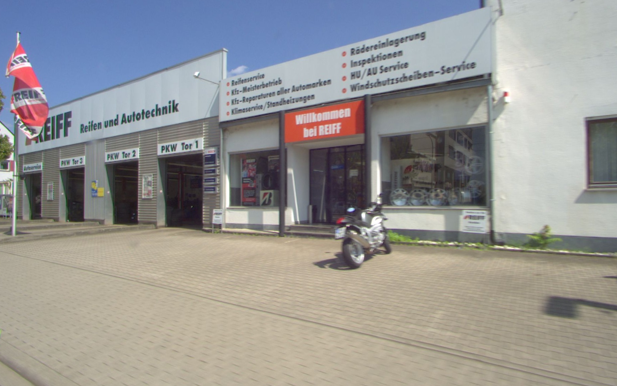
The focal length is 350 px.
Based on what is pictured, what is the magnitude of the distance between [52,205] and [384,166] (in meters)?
21.0

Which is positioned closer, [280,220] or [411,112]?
[411,112]

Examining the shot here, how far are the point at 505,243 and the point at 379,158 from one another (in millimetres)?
3794

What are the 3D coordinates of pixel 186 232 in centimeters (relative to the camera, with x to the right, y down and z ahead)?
(-445, 139, 1270)

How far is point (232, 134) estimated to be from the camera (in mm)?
13154

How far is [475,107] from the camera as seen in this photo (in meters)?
8.59

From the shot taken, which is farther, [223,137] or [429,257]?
[223,137]

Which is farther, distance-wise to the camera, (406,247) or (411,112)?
(411,112)

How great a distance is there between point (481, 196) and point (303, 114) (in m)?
5.52

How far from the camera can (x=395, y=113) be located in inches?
381

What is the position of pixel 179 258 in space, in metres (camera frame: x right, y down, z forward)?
(-2.92, 1.42, 7.88)

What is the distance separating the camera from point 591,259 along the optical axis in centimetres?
672

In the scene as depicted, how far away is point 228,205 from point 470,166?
8437 millimetres

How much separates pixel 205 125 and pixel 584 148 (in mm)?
11957

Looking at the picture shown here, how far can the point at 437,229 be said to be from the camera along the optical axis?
9.03 meters

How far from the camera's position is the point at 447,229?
8888 millimetres

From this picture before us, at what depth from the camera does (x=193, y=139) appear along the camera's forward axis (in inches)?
559

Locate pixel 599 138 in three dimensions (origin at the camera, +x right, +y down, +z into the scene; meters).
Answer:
(6.32, -1.14, 7.60)

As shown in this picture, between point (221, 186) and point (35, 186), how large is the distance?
65.2ft

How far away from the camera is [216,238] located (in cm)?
1093

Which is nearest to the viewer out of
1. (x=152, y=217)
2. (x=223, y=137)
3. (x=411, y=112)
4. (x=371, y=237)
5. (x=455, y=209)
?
(x=371, y=237)

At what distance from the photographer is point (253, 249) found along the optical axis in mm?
8837

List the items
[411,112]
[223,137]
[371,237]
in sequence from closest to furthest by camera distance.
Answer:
[371,237] → [411,112] → [223,137]
